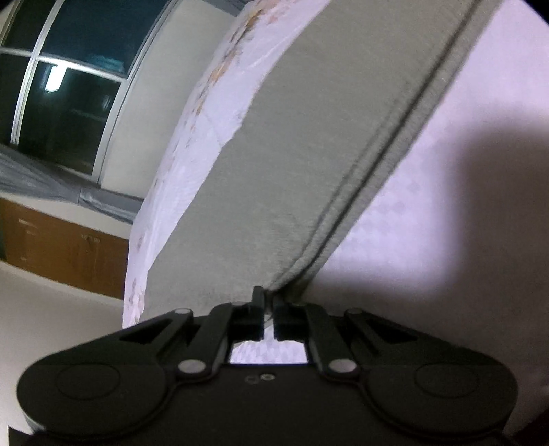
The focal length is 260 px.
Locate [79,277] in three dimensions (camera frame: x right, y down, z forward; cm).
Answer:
(-197.0, 44.3, 206.5)

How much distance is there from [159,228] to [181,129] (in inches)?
18.00

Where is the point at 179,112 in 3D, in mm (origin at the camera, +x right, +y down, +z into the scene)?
(-621, -847, 1537)

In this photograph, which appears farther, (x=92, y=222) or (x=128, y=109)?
(x=92, y=222)

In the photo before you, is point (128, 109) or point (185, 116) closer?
point (185, 116)

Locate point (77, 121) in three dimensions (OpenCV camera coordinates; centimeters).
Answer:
(-144.6, -85.1, 136.8)

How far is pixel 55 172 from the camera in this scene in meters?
1.406

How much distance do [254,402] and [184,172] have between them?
0.501 meters

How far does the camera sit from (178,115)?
1551 mm

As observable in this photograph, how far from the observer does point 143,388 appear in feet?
0.146

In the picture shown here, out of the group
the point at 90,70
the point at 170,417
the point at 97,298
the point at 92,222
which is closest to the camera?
the point at 170,417

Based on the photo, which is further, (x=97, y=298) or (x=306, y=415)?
(x=97, y=298)

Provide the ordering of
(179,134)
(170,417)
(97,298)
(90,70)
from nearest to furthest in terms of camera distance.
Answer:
(170,417)
(179,134)
(90,70)
(97,298)

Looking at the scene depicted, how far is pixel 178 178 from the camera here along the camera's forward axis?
20.96 inches

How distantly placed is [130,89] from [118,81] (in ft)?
0.486

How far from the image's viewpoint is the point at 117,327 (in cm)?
220.7

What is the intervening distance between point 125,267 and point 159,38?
2.012m

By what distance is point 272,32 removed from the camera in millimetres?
305

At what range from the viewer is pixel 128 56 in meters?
1.230

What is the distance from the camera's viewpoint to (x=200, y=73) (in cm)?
141.6

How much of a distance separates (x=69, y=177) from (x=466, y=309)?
2224 mm

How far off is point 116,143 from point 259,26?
5.277ft

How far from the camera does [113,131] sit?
1.481 m
